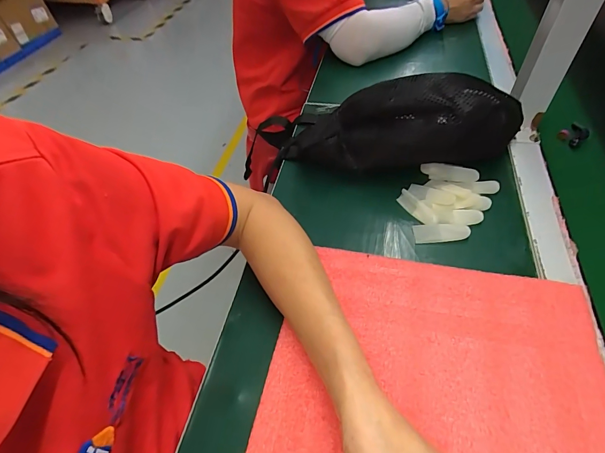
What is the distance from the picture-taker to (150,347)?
285 millimetres

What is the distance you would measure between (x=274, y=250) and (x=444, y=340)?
0.543 ft

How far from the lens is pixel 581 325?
28.3 cm

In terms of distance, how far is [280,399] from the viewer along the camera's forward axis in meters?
0.279

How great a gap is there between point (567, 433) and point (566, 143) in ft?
1.180

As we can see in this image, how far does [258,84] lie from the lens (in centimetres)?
85.5

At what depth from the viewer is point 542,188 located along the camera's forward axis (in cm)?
39.0

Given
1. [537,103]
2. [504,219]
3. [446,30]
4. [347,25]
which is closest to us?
[504,219]

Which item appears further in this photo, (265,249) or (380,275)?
(380,275)

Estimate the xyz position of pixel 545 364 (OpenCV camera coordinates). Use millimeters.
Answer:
(197, 112, 269)

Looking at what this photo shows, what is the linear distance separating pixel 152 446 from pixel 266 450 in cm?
11.3

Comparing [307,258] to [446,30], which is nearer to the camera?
[307,258]

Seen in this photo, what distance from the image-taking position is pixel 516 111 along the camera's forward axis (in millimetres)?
367

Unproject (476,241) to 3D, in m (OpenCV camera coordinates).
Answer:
(0.183, 0.016, 0.355)

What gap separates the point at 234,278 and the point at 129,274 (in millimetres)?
458

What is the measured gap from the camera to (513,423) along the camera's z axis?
247 mm

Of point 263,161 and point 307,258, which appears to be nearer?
point 307,258

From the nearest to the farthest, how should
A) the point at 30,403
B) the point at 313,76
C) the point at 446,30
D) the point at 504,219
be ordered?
the point at 30,403 → the point at 504,219 → the point at 446,30 → the point at 313,76

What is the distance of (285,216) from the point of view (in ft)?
1.133

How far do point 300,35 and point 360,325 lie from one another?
0.614 m

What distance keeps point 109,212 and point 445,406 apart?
0.280 metres

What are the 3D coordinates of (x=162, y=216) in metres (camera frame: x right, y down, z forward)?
(-0.103, -0.008, 0.268)

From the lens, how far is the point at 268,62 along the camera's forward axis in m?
0.811
